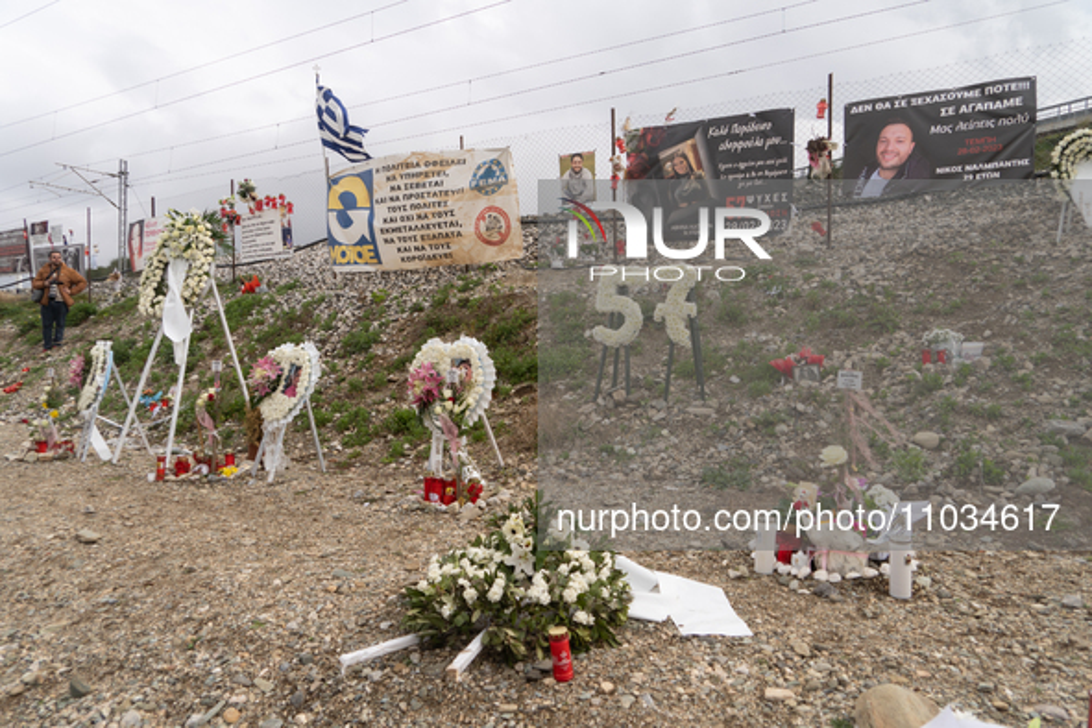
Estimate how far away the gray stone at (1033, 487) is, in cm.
324.2
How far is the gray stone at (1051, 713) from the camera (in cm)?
231.1
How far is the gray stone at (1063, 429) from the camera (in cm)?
327.7
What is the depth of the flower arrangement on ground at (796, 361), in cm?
324.6
